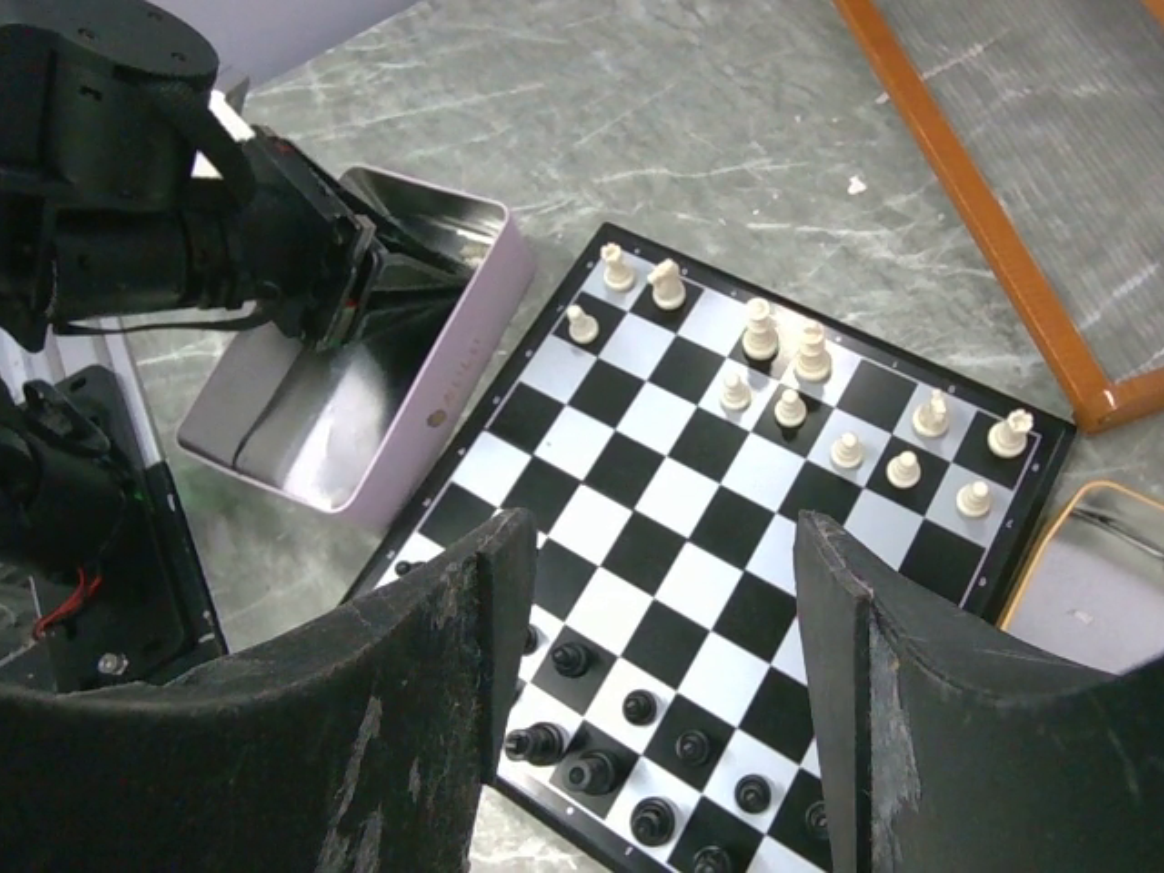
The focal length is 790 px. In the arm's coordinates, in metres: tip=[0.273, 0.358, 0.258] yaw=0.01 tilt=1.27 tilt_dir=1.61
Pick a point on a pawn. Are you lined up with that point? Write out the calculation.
Pawn: pixel (619, 273)
Going straight down, the gripper lands at: (738, 671)
Gap right in the image ≈ -0.062 m
Gap up in the image ≈ 0.215 m
Image right, in the arm's axes = (cos(yaw), sin(yaw)) = (cos(0.01), sin(0.01)) = (1.000, 0.010)
Image up, in the arm's axes = (-sin(yaw), cos(yaw)) = (-0.010, 1.000)
Move = gap right * image right + gap up * image up = -0.062 * (1.000, 0.010) + 0.215 * (-0.010, 1.000) = (-0.064, 0.214) m
Target = tip + move = (0.273, 0.358) + (-0.064, 0.214) = (0.209, 0.572) m
Distance to move = sqrt((-0.064)^2 + 0.214^2) = 0.223 m
Lined up (within 0.02 m)? 0.223 >= 0.02, so no
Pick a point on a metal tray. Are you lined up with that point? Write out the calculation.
Metal tray: pixel (1137, 581)
Going straight down, the gripper lands at: (738, 671)
Gap right in the image ≈ 0.188 m
Gap up in the image ≈ 0.040 m
Image right, in the arm's axes = (cos(yaw), sin(yaw)) = (cos(0.01), sin(0.01)) = (1.000, 0.010)
Image up, in the arm's axes = (-sin(yaw), cos(yaw)) = (-0.010, 1.000)
Move = gap right * image right + gap up * image up = 0.188 * (1.000, 0.010) + 0.040 * (-0.010, 1.000) = (0.188, 0.042) m
Target = tip + move = (0.273, 0.358) + (0.188, 0.042) = (0.461, 0.400) m
Distance to move = sqrt(0.188^2 + 0.042^2) = 0.193 m
Lined up (within 0.02 m)? 0.193 >= 0.02, so no
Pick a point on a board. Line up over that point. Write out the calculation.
Board: pixel (666, 482)
Going straight down, the gripper lands at: (738, 671)
Gap right in the image ≈ -0.034 m
Gap up in the image ≈ 0.092 m
Image right, in the arm's axes = (cos(yaw), sin(yaw)) = (cos(0.01), sin(0.01)) = (1.000, 0.010)
Image up, in the arm's axes = (-sin(yaw), cos(yaw)) = (-0.010, 1.000)
Move = gap right * image right + gap up * image up = -0.034 * (1.000, 0.010) + 0.092 * (-0.010, 1.000) = (-0.035, 0.092) m
Target = tip + move = (0.273, 0.358) + (-0.035, 0.092) = (0.238, 0.450) m
Distance to move = sqrt((-0.035)^2 + 0.092^2) = 0.098 m
Already lined up (within 0.02 m)? 0.098 >= 0.02, so no
